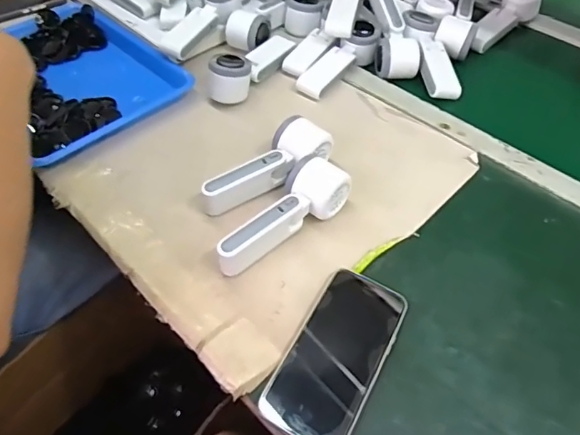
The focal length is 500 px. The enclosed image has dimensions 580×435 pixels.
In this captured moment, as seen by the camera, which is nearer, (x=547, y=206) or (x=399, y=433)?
(x=399, y=433)

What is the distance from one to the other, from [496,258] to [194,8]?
556 millimetres

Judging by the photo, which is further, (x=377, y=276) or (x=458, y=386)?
(x=377, y=276)

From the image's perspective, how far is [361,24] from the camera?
741 mm

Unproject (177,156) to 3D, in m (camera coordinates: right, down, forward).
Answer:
(-0.137, -0.076, 0.598)

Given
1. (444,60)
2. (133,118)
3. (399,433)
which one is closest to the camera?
(399,433)

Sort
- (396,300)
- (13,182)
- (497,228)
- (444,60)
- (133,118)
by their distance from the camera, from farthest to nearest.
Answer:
(444,60) > (133,118) > (497,228) > (396,300) > (13,182)

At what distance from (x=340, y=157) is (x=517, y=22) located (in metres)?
0.45

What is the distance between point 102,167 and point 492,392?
48.0 cm

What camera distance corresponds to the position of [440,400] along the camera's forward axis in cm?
45.5

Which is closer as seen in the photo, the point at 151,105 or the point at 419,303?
the point at 419,303

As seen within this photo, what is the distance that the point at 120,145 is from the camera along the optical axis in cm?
62.9

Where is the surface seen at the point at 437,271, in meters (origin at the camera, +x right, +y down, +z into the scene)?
(0.151, 0.052, 0.538)

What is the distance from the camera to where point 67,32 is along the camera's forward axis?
781 millimetres

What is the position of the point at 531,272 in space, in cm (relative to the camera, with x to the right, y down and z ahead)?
(25.0, 5.3, 54.7)

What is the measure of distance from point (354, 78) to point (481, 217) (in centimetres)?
28.6

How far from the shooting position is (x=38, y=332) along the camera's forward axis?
727 mm

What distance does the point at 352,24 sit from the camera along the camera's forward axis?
2.393ft

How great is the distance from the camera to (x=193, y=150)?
595 mm

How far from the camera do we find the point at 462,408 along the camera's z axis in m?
0.45

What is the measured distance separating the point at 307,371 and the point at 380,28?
545 mm

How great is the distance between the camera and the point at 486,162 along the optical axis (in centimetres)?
62.2

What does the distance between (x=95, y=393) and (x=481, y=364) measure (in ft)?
2.42
